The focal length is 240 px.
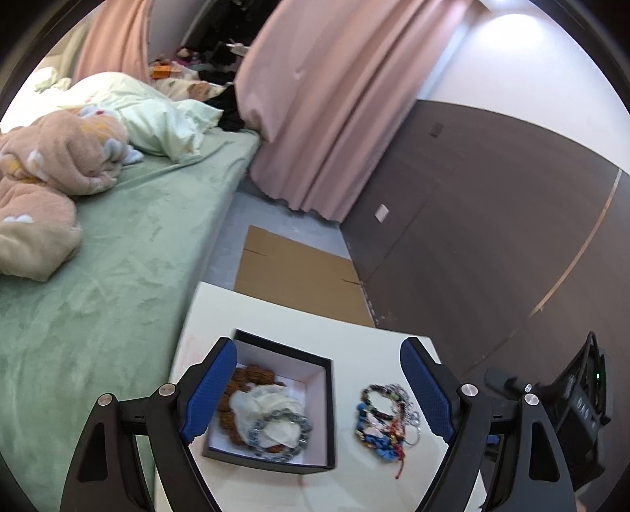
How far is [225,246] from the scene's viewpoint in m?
1.106

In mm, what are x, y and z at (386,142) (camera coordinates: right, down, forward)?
(478, -903, 1445)

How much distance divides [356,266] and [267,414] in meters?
1.353

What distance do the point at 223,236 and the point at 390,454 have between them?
3.809 feet

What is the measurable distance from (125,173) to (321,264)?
1107 mm

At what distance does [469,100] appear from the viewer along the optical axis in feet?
2.874

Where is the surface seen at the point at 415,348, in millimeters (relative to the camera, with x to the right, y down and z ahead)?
(44, 33, 98)

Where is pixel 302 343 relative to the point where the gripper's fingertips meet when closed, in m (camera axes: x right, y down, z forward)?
(-0.020, 0.059, 0.186)

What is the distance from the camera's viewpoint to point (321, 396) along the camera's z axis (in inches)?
8.69

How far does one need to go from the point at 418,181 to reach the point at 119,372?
1.366 m

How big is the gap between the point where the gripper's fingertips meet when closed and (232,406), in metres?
0.126

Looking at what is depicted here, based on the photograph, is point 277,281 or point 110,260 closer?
point 110,260

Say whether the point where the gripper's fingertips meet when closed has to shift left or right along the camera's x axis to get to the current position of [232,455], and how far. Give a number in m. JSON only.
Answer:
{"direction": "left", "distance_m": 0.060}

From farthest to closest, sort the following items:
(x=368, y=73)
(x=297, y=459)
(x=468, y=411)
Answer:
(x=368, y=73) > (x=297, y=459) > (x=468, y=411)

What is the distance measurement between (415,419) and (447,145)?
1.227 metres

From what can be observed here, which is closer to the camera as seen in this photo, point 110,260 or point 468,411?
point 468,411

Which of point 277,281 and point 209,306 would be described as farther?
point 277,281

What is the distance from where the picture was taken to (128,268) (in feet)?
0.829

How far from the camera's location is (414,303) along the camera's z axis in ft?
3.201

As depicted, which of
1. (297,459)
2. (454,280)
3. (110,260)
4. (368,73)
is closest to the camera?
(297,459)

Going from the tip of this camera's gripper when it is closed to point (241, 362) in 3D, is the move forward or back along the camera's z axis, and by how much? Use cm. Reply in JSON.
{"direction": "forward", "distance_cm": 11.0}

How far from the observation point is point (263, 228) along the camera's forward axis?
4.535 ft

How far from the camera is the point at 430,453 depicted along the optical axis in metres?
0.246

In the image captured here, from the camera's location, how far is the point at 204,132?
33.16 inches

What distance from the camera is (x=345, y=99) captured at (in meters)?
1.190

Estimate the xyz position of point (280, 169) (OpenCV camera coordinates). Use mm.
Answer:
(-240, -691, 1482)

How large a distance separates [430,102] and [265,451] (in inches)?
70.33
